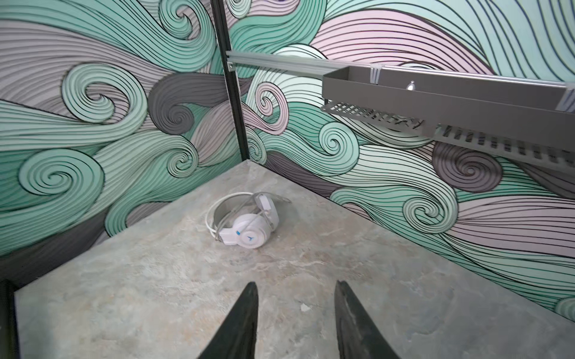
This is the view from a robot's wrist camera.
**Current distance from fingertips to the all-white over-ear headset near (249, 229)? Use mm.**
433

